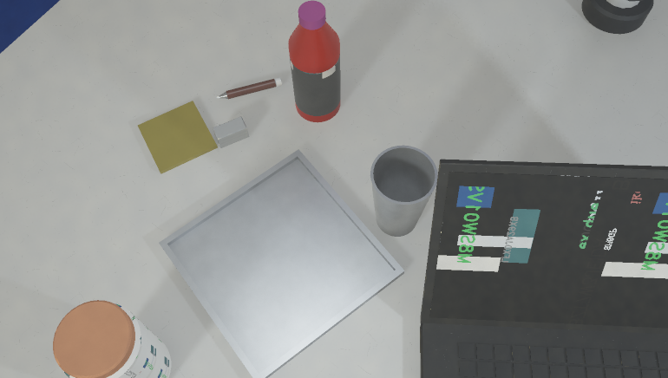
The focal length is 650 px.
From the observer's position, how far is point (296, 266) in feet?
2.474

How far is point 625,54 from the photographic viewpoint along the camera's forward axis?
88.7cm

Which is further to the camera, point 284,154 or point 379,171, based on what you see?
point 284,154

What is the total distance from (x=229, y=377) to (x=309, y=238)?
7.16 inches

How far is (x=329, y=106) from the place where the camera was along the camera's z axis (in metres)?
0.820

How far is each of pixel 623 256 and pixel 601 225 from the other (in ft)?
0.157

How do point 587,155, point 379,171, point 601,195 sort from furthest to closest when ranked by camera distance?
point 587,155
point 379,171
point 601,195

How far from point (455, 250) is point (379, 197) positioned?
0.313ft

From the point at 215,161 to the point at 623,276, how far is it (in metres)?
0.488

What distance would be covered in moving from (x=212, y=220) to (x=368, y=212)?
0.190 meters

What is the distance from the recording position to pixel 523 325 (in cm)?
70.8

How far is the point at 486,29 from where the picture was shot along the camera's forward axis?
2.989 ft

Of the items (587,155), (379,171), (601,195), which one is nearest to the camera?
(601,195)

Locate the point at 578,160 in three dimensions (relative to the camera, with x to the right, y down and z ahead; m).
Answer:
(0.305, -0.035, 0.815)

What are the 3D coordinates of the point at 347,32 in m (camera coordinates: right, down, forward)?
(0.019, -0.221, 0.913)

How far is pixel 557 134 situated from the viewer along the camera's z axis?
32.76 inches

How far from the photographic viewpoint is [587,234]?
62.9cm

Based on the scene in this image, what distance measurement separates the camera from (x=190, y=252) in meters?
0.764

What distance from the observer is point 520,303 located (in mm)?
688

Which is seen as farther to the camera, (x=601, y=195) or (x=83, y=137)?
(x=83, y=137)

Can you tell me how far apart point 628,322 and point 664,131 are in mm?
277

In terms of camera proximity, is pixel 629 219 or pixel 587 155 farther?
pixel 587 155

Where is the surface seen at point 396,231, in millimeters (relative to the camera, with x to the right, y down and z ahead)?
(72, 49, 752)
